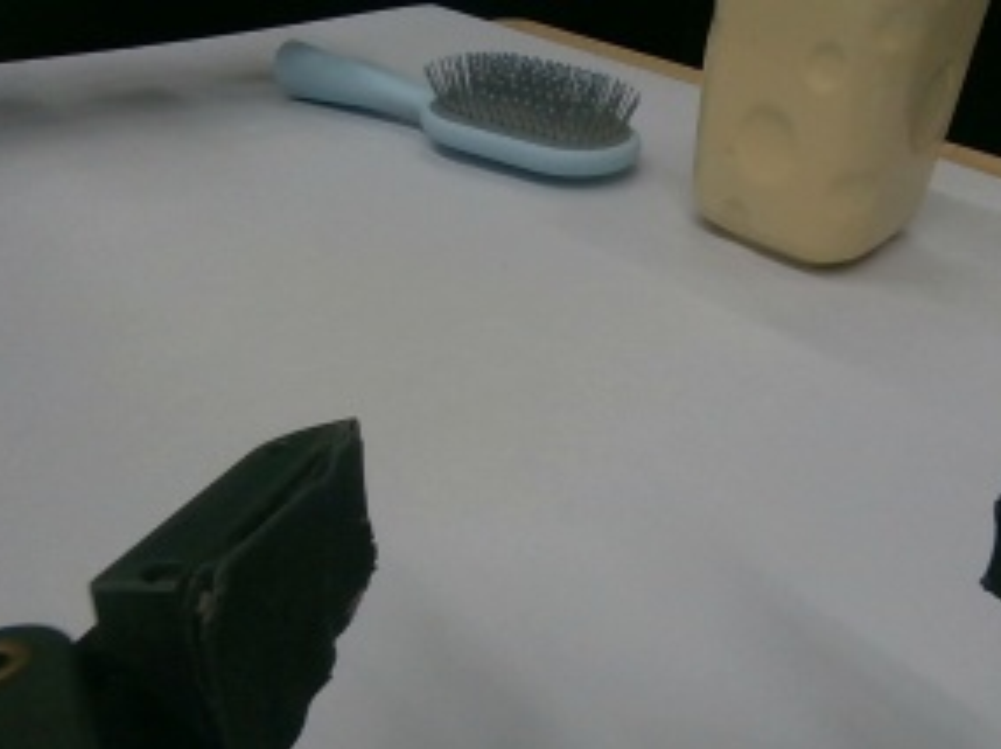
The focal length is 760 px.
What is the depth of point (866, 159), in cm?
27.9
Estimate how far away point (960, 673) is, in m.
0.168
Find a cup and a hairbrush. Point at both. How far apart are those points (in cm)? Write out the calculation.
Cup: at (827, 120), depth ≈ 27.1 cm
Hairbrush: at (495, 106), depth ≈ 37.2 cm
Offset across the image ≈ 14.1 cm
Depth offset = 37.2 - 27.1 = 10.1 cm
Distance = √(offset across the image² + depth offset²) = √(14.1² + 10.1²) = 17.3 cm
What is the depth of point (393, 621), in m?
0.172
